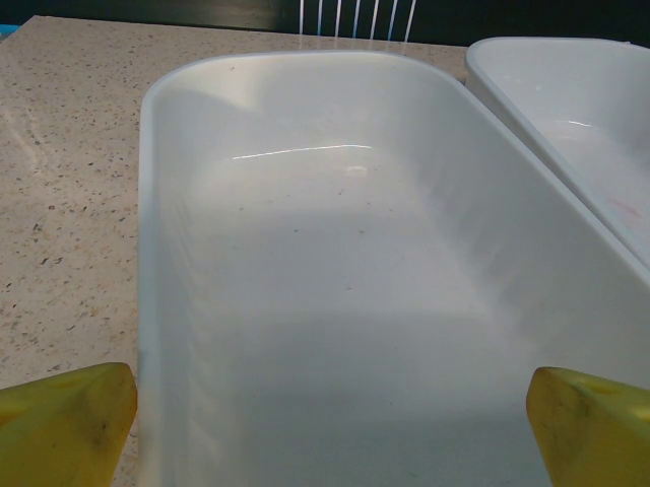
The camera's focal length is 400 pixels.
<question>is the surface at [79, 35] further away than 200 mm from cam
[1] Yes [2] No</question>
<answer>1</answer>
<question>Find the distance between the surface at [453, 306] and the camera.
[1] 98 mm [2] 50 mm [3] 192 mm [4] 26 mm</question>
<answer>3</answer>
<question>Range to the surface at [486, 386]?
[1] 103 mm [2] 445 mm [3] 273 mm [4] 167 mm</question>
<answer>4</answer>
<question>How far is the surface at [638, 177] from where the picture was taken?
[1] 132 mm [2] 575 mm [3] 275 mm</question>
<answer>3</answer>
